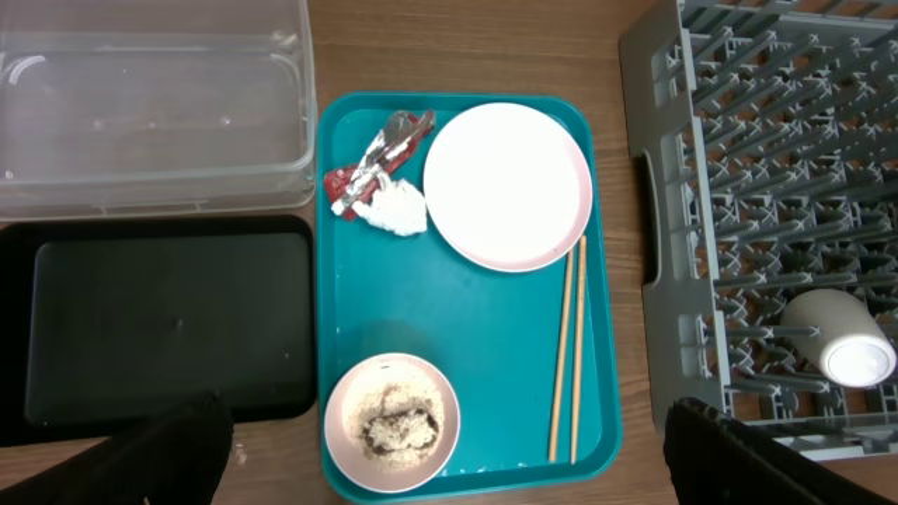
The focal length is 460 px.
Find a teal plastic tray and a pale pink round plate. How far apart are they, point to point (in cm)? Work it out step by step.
Teal plastic tray: at (410, 300), depth ≈ 47.1 cm
Pale pink round plate: at (507, 169), depth ≈ 50.4 cm
Gap in the image plane ≈ 17.6 cm
Depth gap = 50.4 - 47.1 = 3.3 cm
Distance = √(gap in the image plane² + depth gap²) = √(17.6² + 3.3²) = 17.9 cm
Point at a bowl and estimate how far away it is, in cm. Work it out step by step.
Location: (382, 481)
Edges: (324, 423), (459, 423)
Size in the image = 459 - 324 = 135 px
Physical size ≈ 12.0 cm
Depth = focal length × physical size / size in the image = 460 × 12.0 / 135 = 40.9 cm
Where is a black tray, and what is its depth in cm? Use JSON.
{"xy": [157, 309], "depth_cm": 43.1}
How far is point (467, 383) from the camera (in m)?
0.467
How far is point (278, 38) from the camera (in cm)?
48.2
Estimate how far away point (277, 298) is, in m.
0.449
